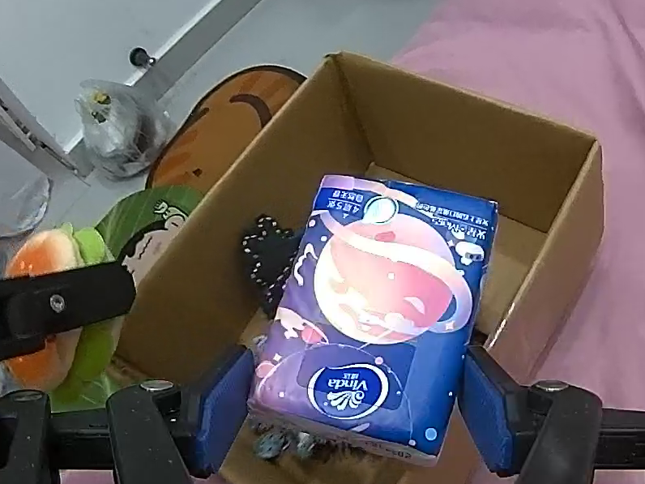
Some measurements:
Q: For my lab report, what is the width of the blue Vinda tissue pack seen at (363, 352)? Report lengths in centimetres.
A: 4.4 cm
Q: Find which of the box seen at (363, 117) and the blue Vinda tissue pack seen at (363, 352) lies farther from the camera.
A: the box
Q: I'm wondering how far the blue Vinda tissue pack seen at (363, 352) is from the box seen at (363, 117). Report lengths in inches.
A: 9.0 in
